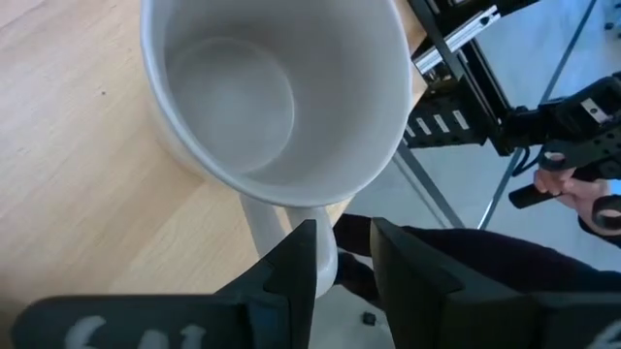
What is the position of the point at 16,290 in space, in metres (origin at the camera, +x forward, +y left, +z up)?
(0.138, 0.131, -0.050)

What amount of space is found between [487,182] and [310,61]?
1926 millimetres

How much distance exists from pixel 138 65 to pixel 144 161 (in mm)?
50

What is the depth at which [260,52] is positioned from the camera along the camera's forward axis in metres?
0.19

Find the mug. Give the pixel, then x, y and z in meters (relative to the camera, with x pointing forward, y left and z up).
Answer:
(272, 97), at (0.197, 0.026, 0.050)

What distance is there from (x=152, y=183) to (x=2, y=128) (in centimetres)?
6.3

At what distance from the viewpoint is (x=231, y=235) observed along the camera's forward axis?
0.19 meters

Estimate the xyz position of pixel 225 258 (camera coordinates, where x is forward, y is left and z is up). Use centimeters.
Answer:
(18.8, 5.3, -4.8)

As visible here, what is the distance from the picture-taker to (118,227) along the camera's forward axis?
0.16m

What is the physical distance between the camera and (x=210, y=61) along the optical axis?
18.1 cm

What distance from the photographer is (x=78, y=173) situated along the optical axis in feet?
0.49

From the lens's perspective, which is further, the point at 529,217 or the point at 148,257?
the point at 529,217

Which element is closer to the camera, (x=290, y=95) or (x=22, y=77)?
(x=22, y=77)

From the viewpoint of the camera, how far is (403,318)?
0.253 feet

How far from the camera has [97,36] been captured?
0.15 metres

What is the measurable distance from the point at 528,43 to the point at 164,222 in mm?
2881

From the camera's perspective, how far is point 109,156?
0.509ft
